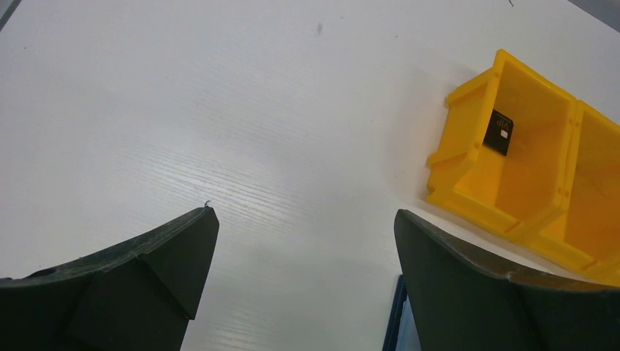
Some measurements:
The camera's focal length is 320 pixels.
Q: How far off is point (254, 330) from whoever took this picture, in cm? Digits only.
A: 29.5
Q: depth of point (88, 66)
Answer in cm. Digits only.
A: 29.3
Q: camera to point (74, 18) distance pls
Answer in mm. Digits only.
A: 296
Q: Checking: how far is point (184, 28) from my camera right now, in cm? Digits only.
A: 32.5
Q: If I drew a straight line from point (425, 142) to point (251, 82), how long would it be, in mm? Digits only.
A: 217
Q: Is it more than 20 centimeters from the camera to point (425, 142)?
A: yes
